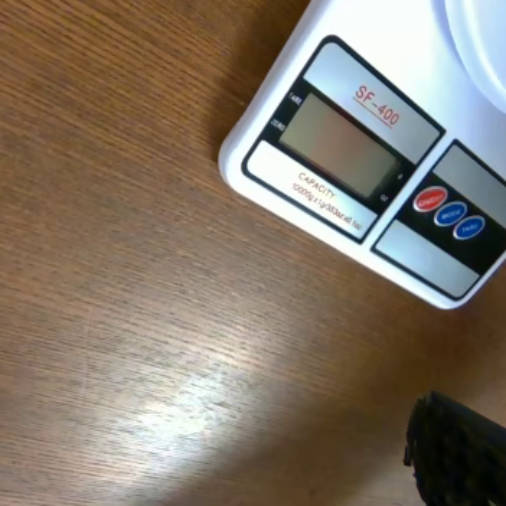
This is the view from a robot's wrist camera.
Q1. how wide the display at pixel (320, 136) is?
A1. around 20 millimeters

Q2. depth from camera for the scale
A2. around 184 millimeters

